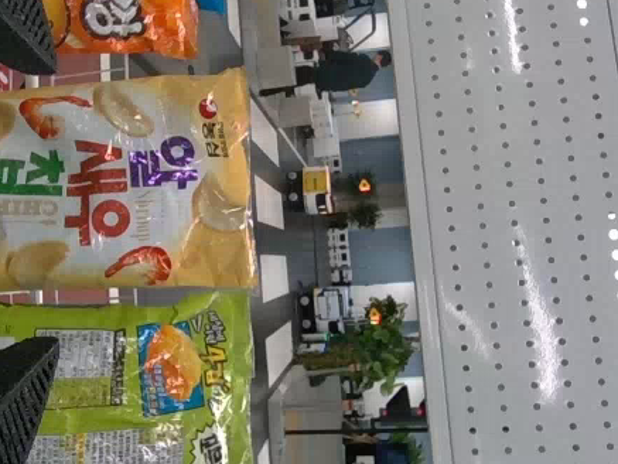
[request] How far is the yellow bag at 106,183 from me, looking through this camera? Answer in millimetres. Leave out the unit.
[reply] 410
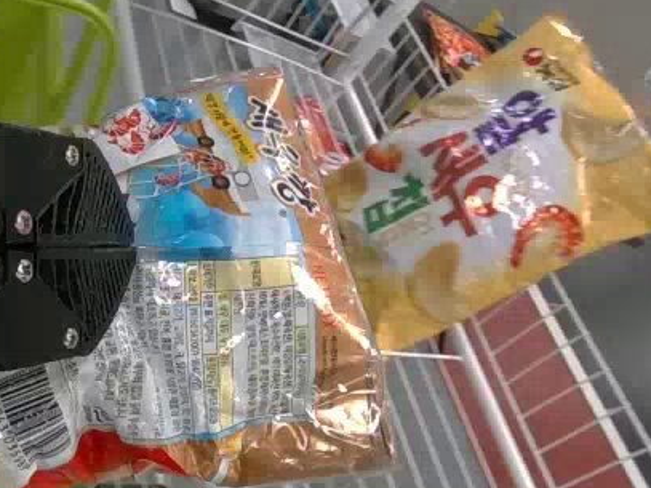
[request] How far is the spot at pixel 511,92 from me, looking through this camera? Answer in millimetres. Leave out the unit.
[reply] 440
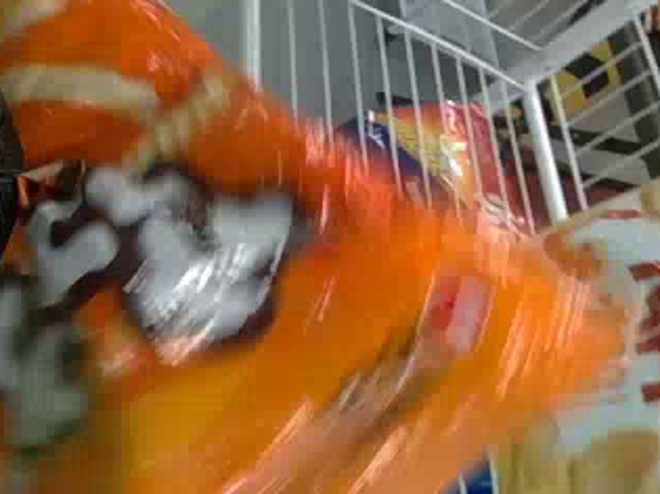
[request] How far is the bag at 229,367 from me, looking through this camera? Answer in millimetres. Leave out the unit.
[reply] 170
